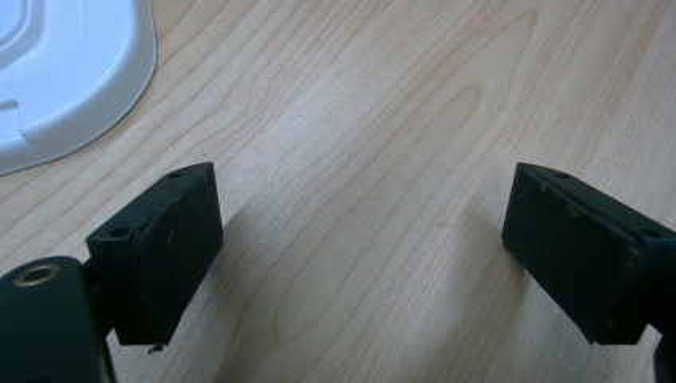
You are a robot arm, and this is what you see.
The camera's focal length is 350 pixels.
Determine whether pixel (101,101) is positioned farther from the camera than pixel (174,264).
A. Yes B. No
A
is pixel (493,195) closer than 0.2m to the camera
A. No B. Yes
B
Find the real distance, not the image one, between pixel (101,101) and pixel (448,155).
A. 0.347m B. 0.237m C. 0.111m D. 0.162m
C
how far away is pixel (101,96) from pixel (493,195)
A. 0.263m B. 0.553m C. 0.125m
C
Where along the depth axis is pixel (276,88), counting from the camera?
A. 0.121m B. 0.022m C. 0.068m D. 0.039m
A
how far away is pixel (557,326) from pixel (276,88)
A. 0.027m B. 0.111m C. 0.055m
B
Tell me whether pixel (448,155) is closer to the camera than pixel (557,326).
A. No B. Yes
A
